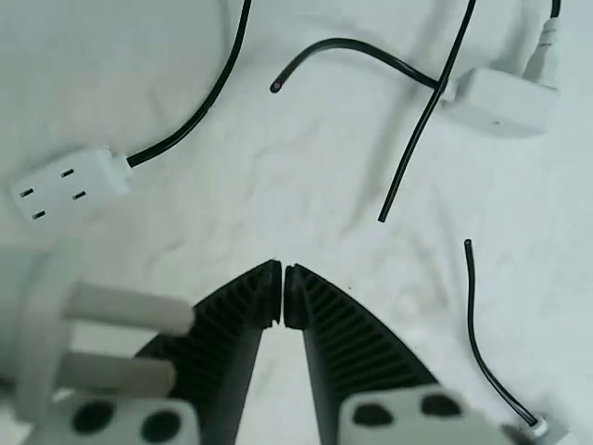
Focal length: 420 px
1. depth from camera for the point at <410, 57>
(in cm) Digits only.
23.4
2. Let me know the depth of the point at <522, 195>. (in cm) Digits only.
24.5
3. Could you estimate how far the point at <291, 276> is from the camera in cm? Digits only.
12.6
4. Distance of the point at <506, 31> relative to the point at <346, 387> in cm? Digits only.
23.3
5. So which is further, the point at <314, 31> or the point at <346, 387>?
point at <314, 31>
